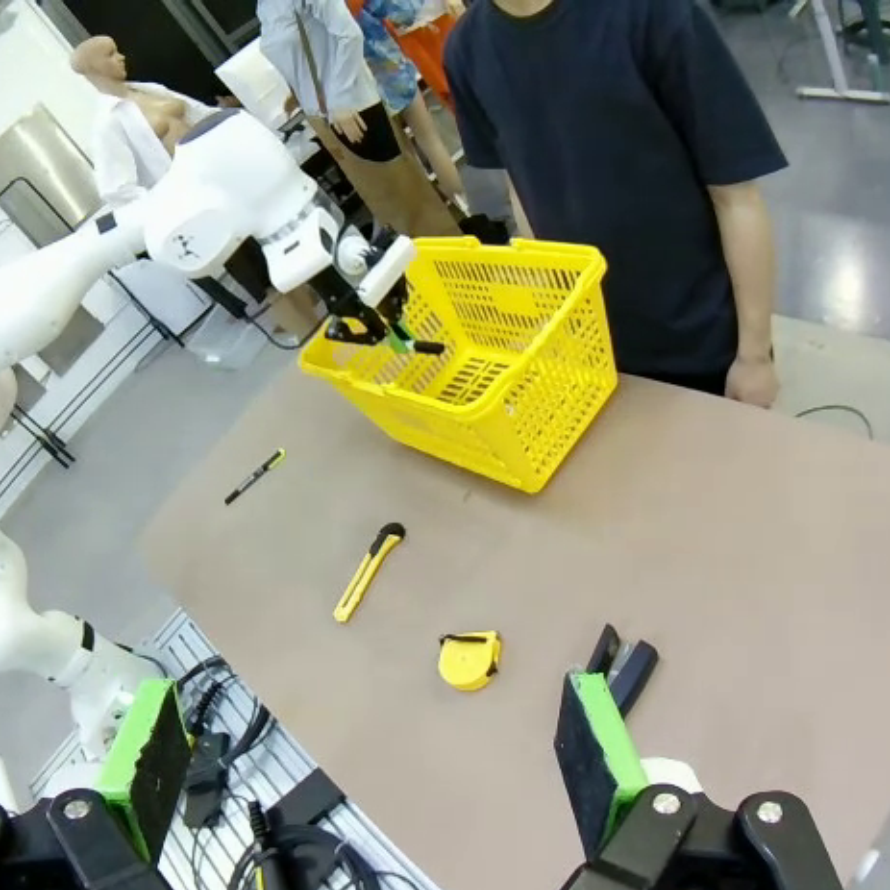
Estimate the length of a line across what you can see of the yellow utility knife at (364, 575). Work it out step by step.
True span ≈ 14.2 cm
Edges: (336, 617), (399, 523)
Apparent span = √((399 - 336)² + (617 - 523)²) = 113 px
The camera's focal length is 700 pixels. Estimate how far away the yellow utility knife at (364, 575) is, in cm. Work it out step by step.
Distance = focal length · true span / apparent span = 700 · 14.2 / 113 = 88.0 cm
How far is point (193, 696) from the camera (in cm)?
109.2
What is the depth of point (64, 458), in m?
4.106
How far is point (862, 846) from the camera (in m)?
0.379
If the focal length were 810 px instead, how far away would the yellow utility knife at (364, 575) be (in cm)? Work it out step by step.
Distance = focal length · true span / apparent span = 810 · 14.2 / 113 = 101.8 cm
